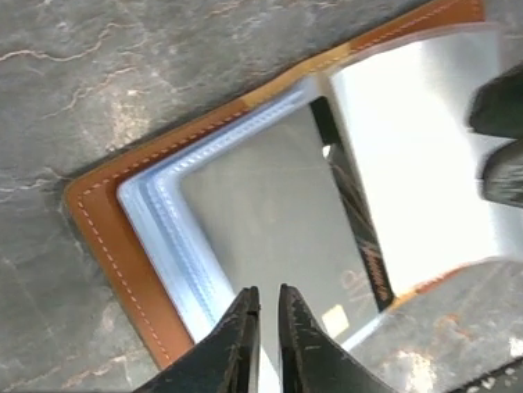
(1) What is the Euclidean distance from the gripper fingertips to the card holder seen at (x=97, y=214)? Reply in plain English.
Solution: Distance from the fingertips to the card holder seen at (x=97, y=214): 5.3 centimeters.
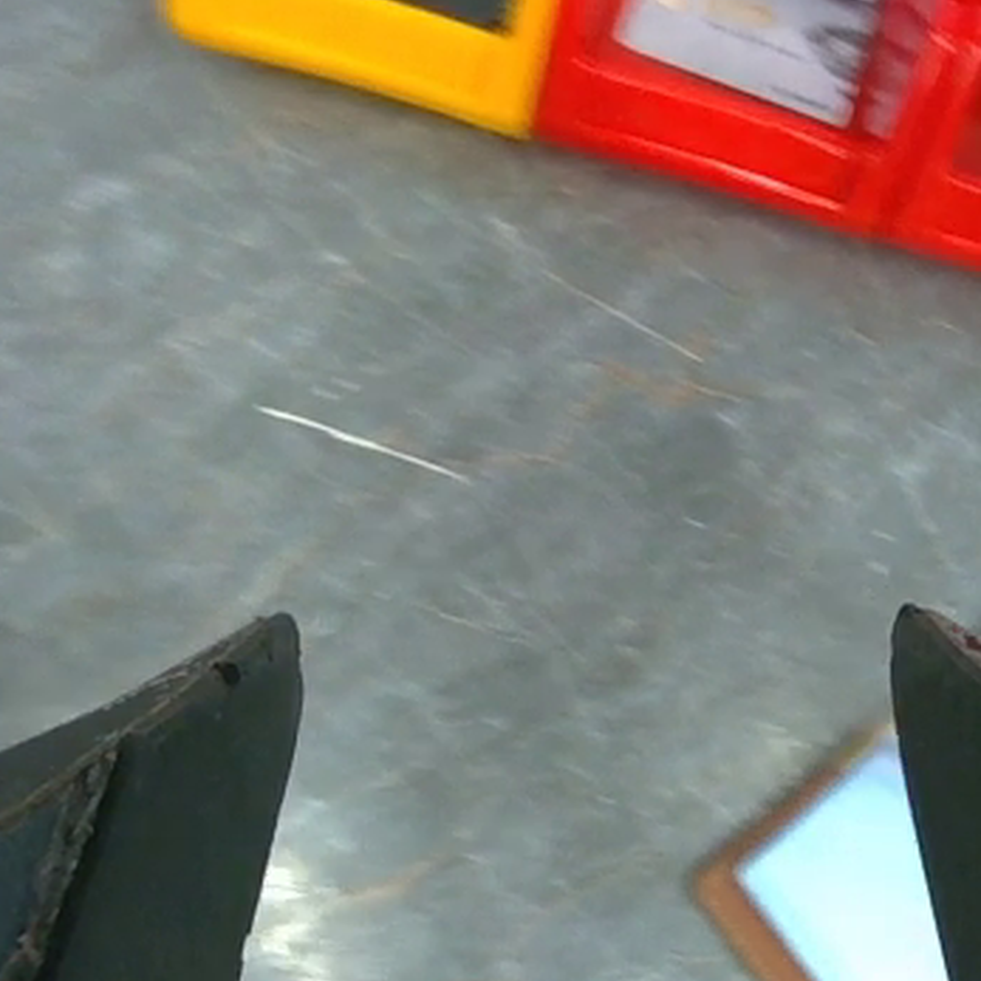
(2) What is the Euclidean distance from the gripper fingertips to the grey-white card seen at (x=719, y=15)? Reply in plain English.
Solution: Distance from the fingertips to the grey-white card seen at (x=719, y=15): 32.8 centimeters.
